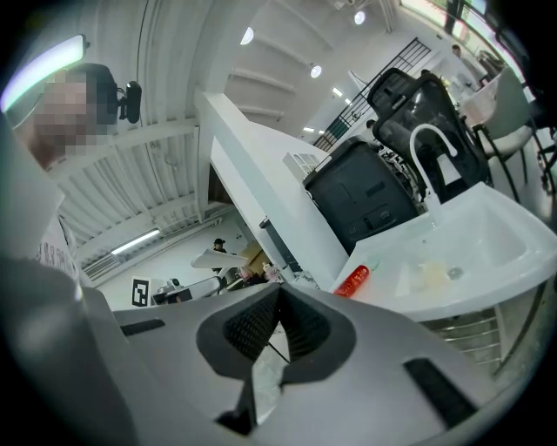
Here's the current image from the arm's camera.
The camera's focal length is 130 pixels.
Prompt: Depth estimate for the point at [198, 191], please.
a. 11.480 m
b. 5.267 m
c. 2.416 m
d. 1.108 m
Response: c.

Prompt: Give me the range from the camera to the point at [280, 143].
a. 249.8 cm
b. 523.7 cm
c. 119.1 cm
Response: a.

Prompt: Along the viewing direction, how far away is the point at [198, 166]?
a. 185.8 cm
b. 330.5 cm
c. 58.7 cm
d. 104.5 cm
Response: a.

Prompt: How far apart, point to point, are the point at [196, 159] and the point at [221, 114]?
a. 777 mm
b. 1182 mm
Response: b.

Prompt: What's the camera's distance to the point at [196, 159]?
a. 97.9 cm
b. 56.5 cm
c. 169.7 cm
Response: c.

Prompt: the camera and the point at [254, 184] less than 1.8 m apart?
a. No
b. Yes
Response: b.

